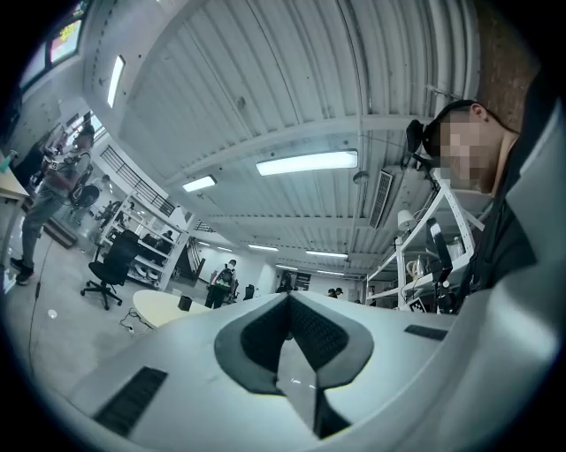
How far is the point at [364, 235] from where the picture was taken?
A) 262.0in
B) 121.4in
B
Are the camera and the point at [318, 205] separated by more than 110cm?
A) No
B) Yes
B
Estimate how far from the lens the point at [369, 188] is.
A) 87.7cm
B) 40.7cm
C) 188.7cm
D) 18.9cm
C
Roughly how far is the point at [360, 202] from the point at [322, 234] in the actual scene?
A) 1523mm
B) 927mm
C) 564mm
A
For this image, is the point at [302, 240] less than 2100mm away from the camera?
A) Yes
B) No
B
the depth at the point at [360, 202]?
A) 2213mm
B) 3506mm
A
